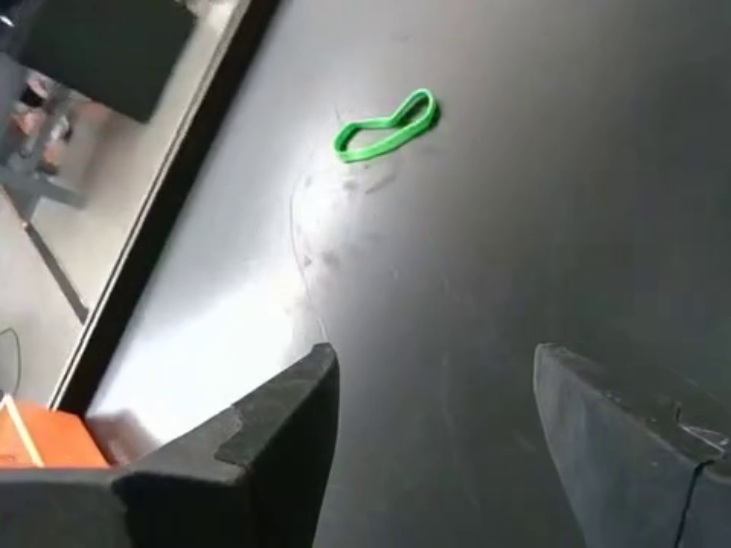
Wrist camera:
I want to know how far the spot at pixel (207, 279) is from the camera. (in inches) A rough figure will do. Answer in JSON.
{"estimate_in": 15}

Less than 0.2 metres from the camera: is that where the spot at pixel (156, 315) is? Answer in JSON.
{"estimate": false}

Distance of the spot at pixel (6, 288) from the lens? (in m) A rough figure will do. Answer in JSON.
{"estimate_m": 3.01}

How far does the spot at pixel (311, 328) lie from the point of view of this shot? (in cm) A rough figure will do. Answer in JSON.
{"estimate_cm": 30}

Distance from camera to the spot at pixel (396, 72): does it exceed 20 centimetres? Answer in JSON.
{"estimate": true}

